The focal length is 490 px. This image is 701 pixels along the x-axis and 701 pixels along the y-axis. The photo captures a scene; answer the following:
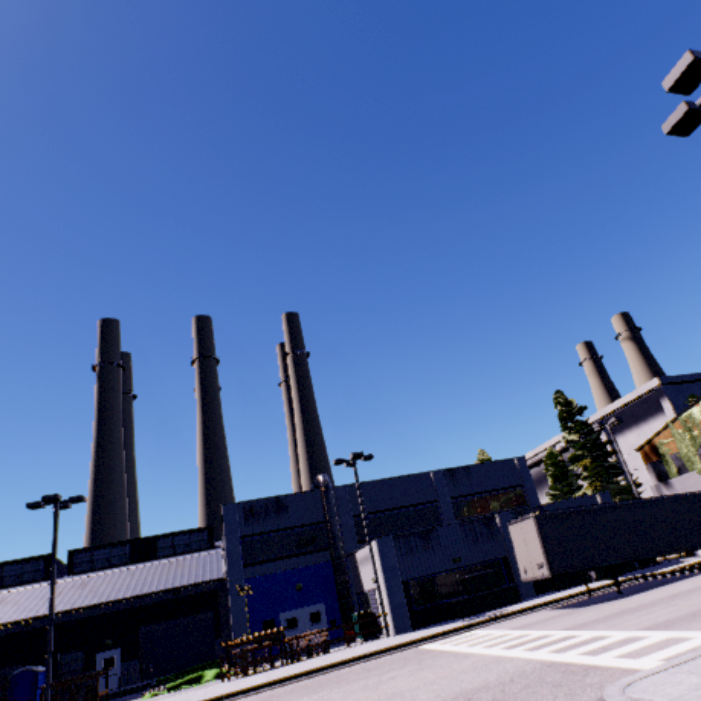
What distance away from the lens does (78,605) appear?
102ft

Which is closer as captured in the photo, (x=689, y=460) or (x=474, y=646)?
(x=474, y=646)

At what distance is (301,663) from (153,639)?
61.2ft

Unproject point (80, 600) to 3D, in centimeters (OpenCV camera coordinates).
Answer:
(-1713, 1622, 3201)

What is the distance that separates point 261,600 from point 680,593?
24562 millimetres

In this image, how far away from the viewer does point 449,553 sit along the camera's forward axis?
1098 inches

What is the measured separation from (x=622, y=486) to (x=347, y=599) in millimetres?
21284

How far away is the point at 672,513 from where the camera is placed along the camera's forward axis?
2357cm

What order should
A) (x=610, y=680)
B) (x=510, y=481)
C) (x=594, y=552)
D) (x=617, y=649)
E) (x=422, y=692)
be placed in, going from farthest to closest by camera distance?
1. (x=510, y=481)
2. (x=594, y=552)
3. (x=422, y=692)
4. (x=617, y=649)
5. (x=610, y=680)

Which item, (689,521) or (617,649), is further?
(689,521)

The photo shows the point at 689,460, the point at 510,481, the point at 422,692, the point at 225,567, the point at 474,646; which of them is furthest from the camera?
the point at 510,481

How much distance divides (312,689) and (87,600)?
72.1 ft

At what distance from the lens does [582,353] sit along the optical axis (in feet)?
223

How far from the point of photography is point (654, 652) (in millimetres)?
9985

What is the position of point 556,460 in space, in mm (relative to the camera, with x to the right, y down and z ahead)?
(25666, 13890, 57991)

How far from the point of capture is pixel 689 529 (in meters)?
23.3

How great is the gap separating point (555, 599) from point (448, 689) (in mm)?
14756

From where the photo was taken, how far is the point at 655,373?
57.0m

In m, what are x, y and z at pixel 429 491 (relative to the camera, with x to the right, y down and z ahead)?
(6.43, 11.35, 37.89)

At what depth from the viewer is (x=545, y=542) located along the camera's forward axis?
21.5m

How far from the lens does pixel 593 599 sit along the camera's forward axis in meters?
21.7

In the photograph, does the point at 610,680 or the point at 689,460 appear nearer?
the point at 610,680

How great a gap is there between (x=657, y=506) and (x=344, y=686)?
1813cm
